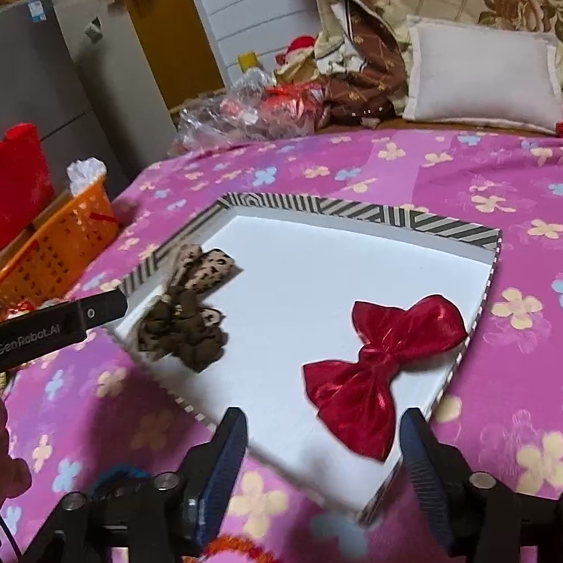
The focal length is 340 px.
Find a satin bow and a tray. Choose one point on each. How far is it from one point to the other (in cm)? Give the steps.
Satin bow: pixel (352, 397), depth: about 19.1 cm
Tray: pixel (307, 255), depth: about 31.9 cm
Gap in the image plane: about 11.6 cm
Depth gap = 31.9 - 19.1 = 12.8 cm
Straight-line distance = sqrt(gap in the image plane^2 + depth gap^2) = sqrt(11.6^2 + 12.8^2) = 17.3 cm
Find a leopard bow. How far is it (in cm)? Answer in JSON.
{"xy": [177, 326], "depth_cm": 26.4}
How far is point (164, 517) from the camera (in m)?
0.062
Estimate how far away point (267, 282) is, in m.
0.308
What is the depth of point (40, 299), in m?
0.406
